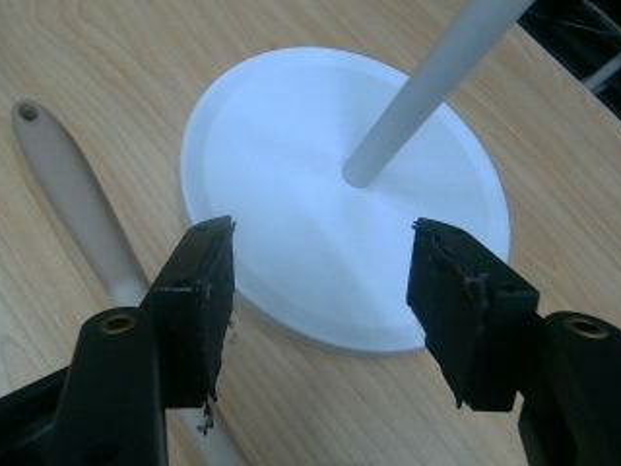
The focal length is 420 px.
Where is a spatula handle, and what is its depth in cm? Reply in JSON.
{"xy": [78, 220], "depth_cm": 20.1}
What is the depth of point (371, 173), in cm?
24.2
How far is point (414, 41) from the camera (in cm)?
34.9
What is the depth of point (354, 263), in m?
0.23
